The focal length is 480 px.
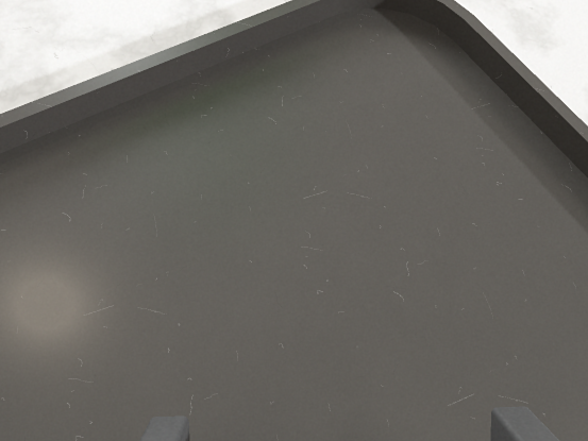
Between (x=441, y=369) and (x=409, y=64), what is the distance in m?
0.152

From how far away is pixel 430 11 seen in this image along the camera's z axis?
0.257 metres

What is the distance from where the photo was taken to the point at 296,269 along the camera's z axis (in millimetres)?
199

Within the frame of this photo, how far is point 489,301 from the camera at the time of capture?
199mm

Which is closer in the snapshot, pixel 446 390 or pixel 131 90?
pixel 446 390

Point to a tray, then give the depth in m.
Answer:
(296, 250), 0.202 m

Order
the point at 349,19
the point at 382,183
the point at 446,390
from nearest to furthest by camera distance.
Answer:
the point at 446,390, the point at 382,183, the point at 349,19

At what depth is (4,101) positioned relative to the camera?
227mm

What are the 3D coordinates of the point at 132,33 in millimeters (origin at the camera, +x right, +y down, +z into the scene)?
(-84, -98, 250)

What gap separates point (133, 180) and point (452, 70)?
6.64 inches

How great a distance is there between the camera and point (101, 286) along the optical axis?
190 mm

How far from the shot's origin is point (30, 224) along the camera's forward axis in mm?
199

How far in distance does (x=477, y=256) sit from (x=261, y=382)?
10.4 centimetres

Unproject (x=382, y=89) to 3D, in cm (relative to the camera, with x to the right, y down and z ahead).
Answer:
(4.4, -6.6, 24.1)

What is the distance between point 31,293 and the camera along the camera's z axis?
187 millimetres

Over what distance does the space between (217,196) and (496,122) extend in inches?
5.55

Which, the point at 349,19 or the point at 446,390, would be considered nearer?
the point at 446,390

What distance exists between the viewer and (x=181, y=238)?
0.659 feet
